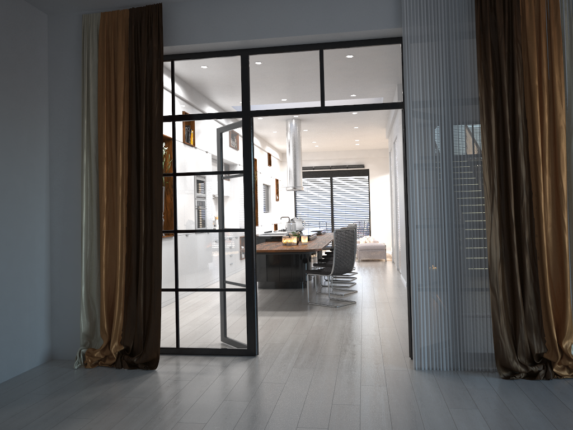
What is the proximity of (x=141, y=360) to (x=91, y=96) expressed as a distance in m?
2.29

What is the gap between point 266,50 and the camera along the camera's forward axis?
436 centimetres

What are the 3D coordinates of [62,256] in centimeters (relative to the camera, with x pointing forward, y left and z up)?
(439, 198, -48)

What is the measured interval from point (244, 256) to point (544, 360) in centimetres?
247

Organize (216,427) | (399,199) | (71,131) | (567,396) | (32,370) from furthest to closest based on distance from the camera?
(399,199) > (71,131) > (32,370) > (567,396) > (216,427)

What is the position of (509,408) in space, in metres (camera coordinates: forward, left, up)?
(3.05, -1.37, -1.27)

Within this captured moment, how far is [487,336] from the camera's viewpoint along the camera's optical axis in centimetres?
377

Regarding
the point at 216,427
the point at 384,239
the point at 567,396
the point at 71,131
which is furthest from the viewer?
the point at 384,239

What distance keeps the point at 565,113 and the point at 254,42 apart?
251cm

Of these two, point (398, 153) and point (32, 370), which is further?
point (398, 153)

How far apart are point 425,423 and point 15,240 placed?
10.9 ft

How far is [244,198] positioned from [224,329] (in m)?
1.17

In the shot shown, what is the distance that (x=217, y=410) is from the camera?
3141 mm

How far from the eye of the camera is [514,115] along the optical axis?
12.3 ft

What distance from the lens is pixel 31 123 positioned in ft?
13.8

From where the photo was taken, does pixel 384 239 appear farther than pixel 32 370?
Yes

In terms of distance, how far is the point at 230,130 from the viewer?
441 cm

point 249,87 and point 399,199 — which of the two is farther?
point 399,199

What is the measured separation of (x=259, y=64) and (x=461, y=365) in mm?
2988

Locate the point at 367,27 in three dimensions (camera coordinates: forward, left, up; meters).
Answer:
(4.02, -0.66, 1.41)

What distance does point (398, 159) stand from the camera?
30.2ft

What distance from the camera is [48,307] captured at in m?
4.37

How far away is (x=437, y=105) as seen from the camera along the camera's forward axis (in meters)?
3.90
